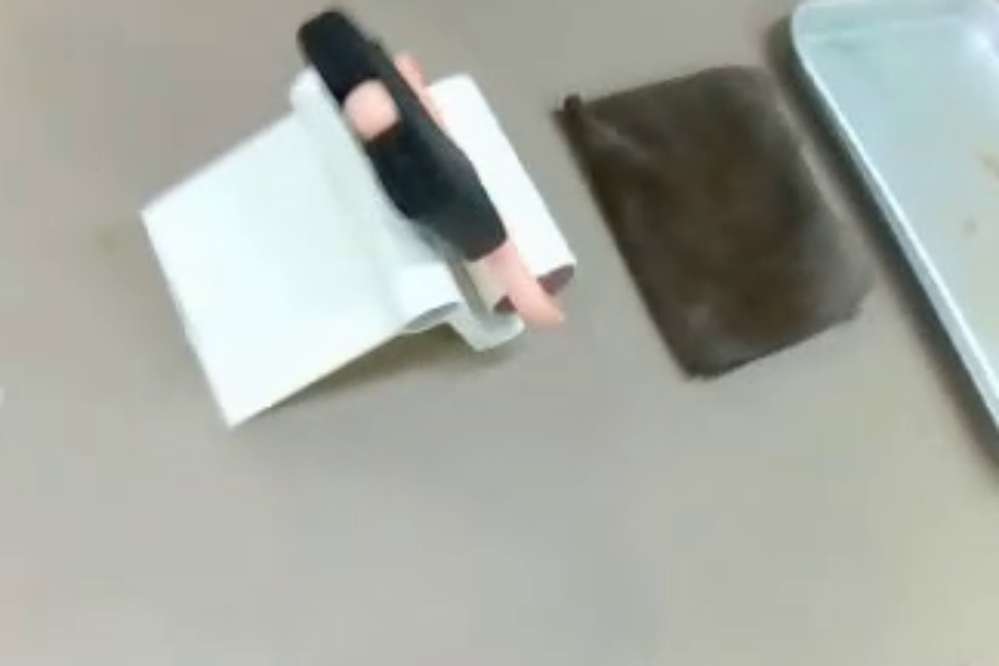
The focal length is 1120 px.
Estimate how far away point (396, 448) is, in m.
0.475
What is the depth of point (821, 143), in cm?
68.8
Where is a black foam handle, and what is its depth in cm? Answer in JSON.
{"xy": [433, 186], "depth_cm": 35.2}
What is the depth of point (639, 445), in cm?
53.5
